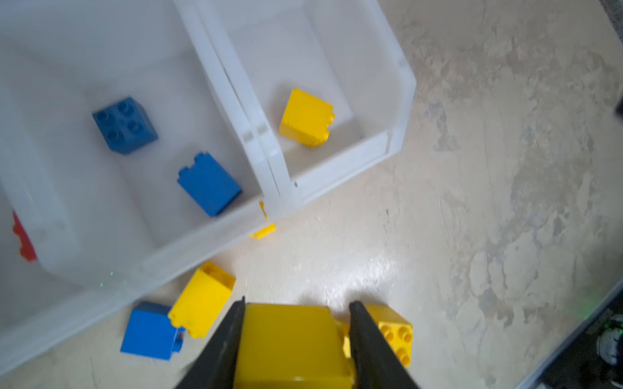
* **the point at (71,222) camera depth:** 0.118m
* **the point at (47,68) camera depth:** 0.146m
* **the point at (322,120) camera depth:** 0.195m
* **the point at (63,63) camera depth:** 0.153m
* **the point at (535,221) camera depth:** 0.279m
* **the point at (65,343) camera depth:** 0.179m
